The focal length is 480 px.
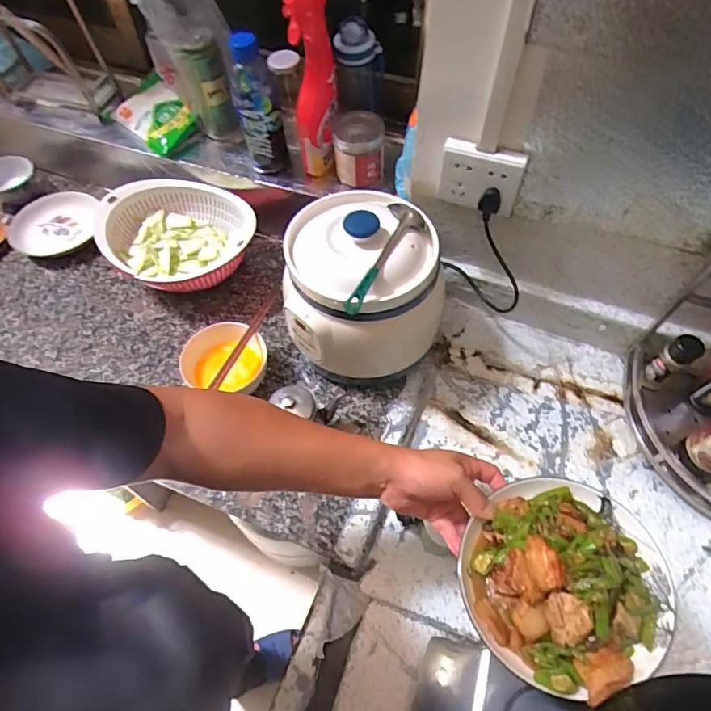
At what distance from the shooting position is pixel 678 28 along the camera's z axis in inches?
17.91

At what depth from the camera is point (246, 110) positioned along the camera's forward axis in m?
0.74

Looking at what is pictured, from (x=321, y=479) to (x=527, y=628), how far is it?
21.7 centimetres

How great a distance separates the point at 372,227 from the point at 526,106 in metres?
0.23

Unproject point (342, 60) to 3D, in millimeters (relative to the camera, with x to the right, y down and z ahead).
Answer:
(-19, -444, 726)

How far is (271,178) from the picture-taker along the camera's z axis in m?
0.82

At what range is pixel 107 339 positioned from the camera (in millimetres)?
800

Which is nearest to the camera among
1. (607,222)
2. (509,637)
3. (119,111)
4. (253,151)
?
(509,637)

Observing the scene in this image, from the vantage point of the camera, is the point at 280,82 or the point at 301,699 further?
the point at 280,82

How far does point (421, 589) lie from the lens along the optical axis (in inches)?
24.35

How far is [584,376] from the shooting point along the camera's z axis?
2.561ft

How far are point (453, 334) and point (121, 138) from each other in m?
0.69

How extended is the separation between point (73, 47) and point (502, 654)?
117.7cm

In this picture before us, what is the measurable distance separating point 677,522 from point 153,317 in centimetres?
85.4

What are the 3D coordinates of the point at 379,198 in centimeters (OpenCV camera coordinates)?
(3.4, -22.4, 68.8)

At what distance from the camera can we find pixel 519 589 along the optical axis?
42.1 centimetres

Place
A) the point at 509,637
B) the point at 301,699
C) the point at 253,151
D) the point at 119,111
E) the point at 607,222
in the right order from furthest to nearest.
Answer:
the point at 119,111, the point at 253,151, the point at 607,222, the point at 301,699, the point at 509,637

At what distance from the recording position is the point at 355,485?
45.9 cm

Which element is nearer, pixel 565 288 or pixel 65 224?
pixel 565 288

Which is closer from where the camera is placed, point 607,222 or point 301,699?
point 301,699

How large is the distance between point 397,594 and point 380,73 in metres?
0.78

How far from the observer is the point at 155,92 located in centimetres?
88.2

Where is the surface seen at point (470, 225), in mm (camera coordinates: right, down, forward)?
(172, -195, 721)
